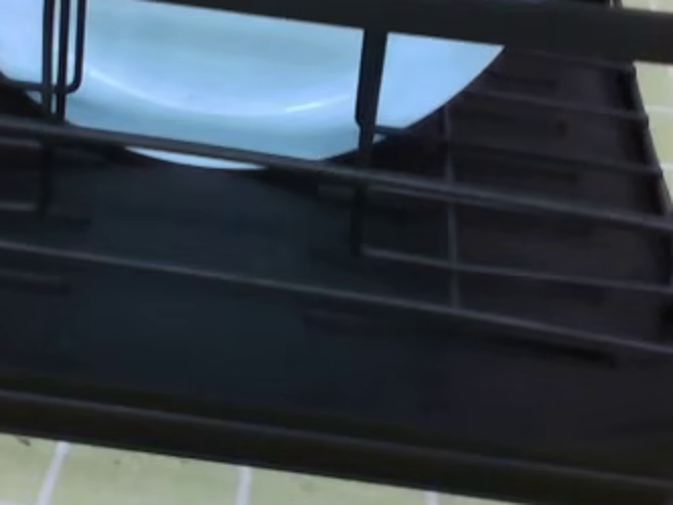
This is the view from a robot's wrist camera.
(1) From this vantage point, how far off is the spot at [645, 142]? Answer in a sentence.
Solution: Along the camera's viewing axis, the spot at [645, 142] is 42.7 centimetres out.
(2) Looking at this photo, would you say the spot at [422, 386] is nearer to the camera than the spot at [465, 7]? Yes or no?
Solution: no
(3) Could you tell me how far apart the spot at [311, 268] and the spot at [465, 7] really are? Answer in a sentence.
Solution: Taking depth into account, the spot at [311, 268] and the spot at [465, 7] are 11.5 centimetres apart.
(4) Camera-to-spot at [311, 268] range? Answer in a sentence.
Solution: The spot at [311, 268] appears at a camera distance of 36.2 centimetres.
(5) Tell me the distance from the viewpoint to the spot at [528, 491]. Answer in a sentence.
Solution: Relative to the camera, the spot at [528, 491] sits at a depth of 31.9 centimetres.
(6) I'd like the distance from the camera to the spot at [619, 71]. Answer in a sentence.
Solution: Seen from the camera, the spot at [619, 71] lies at a depth of 46.2 centimetres.
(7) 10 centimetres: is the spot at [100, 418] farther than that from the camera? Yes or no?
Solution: yes
